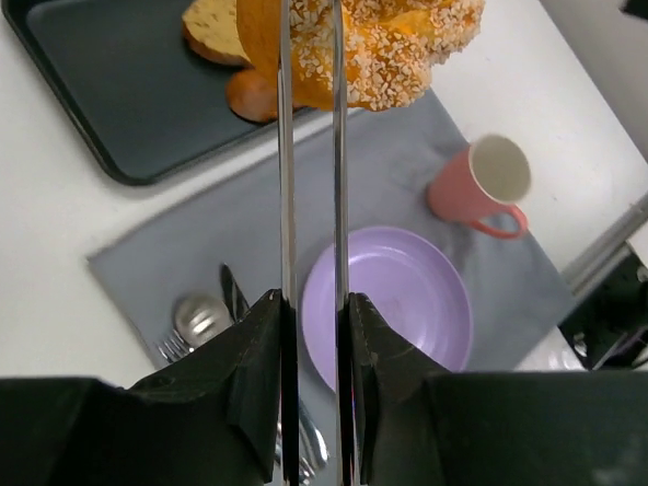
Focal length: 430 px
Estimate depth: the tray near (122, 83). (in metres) About 0.452 meters.
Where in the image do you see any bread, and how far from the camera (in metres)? (401, 34), 0.202 meters
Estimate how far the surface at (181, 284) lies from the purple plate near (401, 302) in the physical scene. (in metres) About 0.235 meters.
